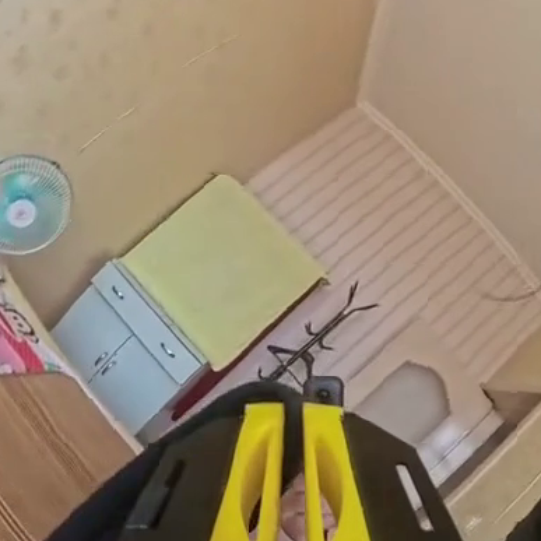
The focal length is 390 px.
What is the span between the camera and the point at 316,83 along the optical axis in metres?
3.10

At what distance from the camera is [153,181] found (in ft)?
8.38

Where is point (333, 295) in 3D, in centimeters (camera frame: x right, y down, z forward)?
(49.9, 19.2, 314.6)

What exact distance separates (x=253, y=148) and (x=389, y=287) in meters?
1.56

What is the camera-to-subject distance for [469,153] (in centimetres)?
311.0

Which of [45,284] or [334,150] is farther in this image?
[334,150]

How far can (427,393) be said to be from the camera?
2.89 m

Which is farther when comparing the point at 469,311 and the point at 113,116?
the point at 469,311

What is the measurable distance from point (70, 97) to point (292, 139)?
2193 mm

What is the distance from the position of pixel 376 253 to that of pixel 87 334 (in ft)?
7.62

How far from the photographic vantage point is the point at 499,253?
3.32m

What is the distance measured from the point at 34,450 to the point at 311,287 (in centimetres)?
221.2

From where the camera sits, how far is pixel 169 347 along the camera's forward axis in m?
2.43

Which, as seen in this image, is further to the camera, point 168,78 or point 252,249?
point 252,249

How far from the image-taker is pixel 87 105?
68.75 inches

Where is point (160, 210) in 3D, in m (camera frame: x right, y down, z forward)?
(-0.780, -0.453, 2.830)

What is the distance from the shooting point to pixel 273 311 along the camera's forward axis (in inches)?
107.06

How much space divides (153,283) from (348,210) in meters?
1.73

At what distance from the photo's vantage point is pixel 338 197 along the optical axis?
345.2cm

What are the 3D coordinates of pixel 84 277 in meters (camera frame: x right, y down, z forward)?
(-1.267, -0.015, 2.593)

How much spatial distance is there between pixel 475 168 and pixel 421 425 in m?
2.24
